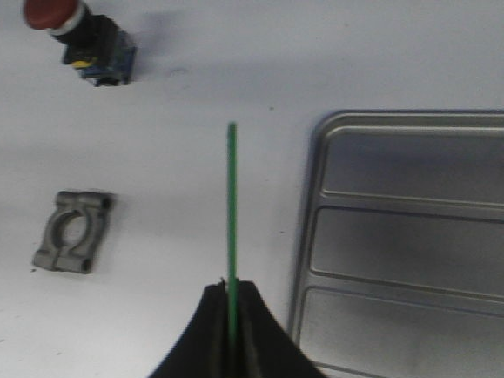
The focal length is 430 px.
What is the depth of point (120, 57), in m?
0.308
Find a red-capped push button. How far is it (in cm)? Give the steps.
Position in the image: (43, 13)
Edge pixels: (23, 14), (73, 14)
Size in the image = 73 - 23 = 50 px
Actual size ~ 3.1 cm
Distance from the camera = focal length * actual size / size in the image = 430 * 3.1 / 50 = 26.7 cm
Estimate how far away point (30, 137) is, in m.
0.336
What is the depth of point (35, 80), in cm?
35.3
